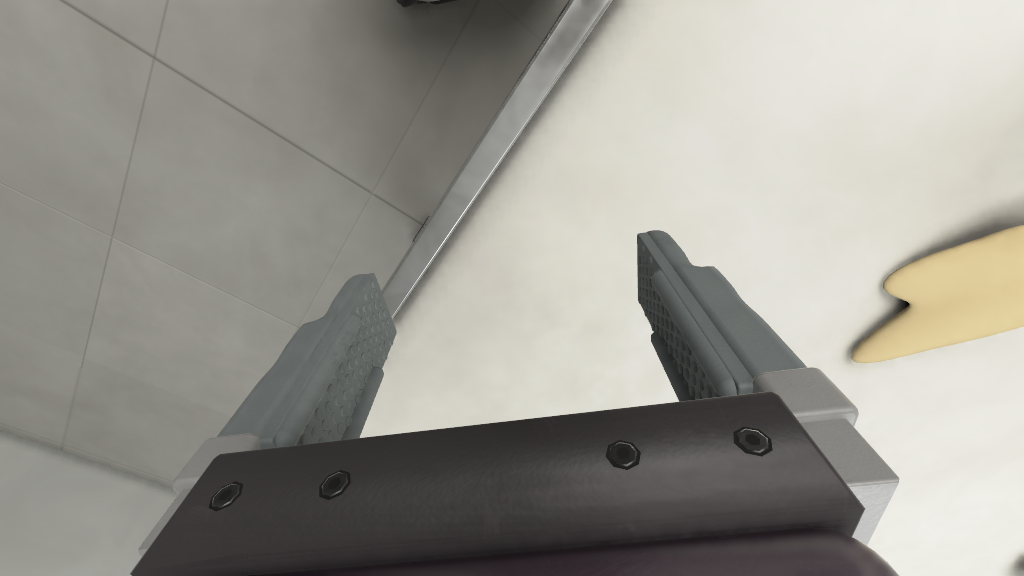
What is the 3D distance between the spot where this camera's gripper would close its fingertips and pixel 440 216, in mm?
240

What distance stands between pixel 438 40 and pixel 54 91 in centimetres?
102.1

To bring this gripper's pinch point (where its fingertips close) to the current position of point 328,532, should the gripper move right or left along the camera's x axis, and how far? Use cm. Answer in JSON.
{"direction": "left", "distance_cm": 2.4}

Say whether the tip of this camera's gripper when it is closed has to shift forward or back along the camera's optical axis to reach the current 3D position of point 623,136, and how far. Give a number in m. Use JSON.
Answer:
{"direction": "forward", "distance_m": 0.210}

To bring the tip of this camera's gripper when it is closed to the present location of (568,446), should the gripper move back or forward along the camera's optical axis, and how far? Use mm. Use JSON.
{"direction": "back", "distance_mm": 93}

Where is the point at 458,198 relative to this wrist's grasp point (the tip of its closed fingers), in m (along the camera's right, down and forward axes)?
(-0.047, -0.080, 0.214)

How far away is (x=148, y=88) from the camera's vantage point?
3.494ft

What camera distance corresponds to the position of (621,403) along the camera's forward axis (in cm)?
53.3

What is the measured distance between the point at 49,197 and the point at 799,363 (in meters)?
1.85

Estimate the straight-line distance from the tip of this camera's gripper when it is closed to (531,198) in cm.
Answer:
25.5

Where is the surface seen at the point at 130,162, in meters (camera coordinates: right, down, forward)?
(-1.085, -0.357, 1.162)

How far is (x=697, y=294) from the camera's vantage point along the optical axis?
0.10m

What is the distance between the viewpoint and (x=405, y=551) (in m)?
0.05

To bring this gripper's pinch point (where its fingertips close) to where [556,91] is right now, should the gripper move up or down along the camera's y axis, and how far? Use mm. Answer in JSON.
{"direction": "up", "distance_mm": 166}

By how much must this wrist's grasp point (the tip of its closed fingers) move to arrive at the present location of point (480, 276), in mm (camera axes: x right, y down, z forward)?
(-32, -12, 283)

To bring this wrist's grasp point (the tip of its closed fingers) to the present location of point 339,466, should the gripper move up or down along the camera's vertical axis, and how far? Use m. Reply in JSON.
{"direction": "down", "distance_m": 0.029}

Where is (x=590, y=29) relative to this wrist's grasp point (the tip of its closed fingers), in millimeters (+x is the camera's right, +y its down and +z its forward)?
(59, -190, 149)

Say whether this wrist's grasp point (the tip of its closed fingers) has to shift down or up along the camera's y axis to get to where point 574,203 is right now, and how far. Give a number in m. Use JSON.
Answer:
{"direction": "up", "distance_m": 0.081}

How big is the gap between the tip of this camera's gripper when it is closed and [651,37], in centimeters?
28.6

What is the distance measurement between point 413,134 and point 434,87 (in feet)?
0.44
